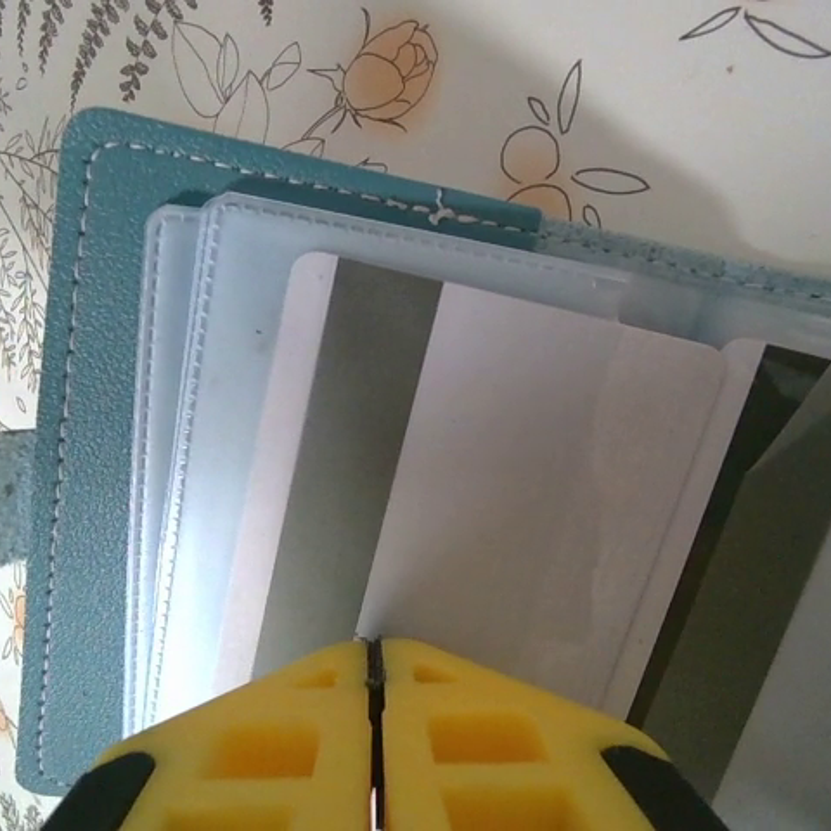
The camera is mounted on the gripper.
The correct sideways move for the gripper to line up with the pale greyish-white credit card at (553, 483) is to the right.
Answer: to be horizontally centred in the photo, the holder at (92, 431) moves right.
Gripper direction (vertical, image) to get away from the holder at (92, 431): down.
